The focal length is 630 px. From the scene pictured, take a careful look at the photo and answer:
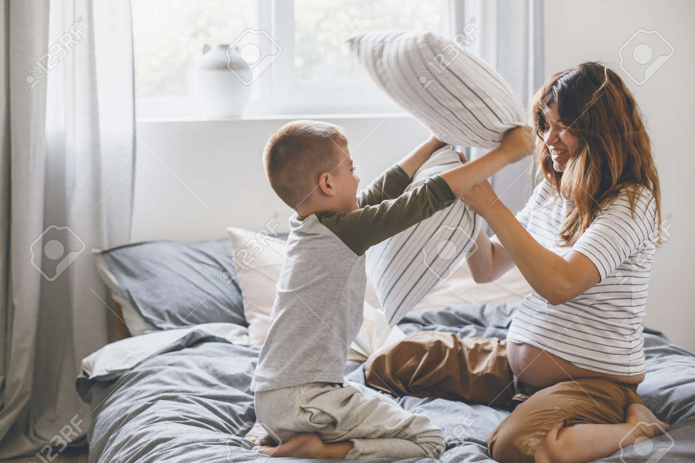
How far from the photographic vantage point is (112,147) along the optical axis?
219 cm

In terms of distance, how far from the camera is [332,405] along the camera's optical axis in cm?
121

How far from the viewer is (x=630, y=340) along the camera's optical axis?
131 cm

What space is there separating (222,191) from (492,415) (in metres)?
1.37

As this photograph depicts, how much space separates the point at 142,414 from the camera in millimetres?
1428

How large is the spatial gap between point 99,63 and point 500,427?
1.75 meters

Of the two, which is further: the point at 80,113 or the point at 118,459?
the point at 80,113

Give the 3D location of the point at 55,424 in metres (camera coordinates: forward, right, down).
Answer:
(2.18, -1.00, 0.66)

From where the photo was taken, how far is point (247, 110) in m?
2.54

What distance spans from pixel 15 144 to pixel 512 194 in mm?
1736

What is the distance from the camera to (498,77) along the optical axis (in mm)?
1293

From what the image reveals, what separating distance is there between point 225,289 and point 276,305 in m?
0.83

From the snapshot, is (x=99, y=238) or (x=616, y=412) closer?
(x=616, y=412)

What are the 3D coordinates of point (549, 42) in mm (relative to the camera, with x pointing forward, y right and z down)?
(2533, 809, -756)

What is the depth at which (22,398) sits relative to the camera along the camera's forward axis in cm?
211

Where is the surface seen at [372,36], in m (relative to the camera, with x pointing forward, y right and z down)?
(1.34, 0.05, -0.41)

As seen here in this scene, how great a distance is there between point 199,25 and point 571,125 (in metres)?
1.68

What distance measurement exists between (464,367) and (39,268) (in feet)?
4.81

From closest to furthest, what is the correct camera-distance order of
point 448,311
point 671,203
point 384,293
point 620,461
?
point 620,461
point 384,293
point 448,311
point 671,203

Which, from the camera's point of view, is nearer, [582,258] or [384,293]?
[582,258]

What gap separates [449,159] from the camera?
1.40 m

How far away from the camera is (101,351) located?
5.96ft

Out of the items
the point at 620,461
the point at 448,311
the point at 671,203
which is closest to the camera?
the point at 620,461
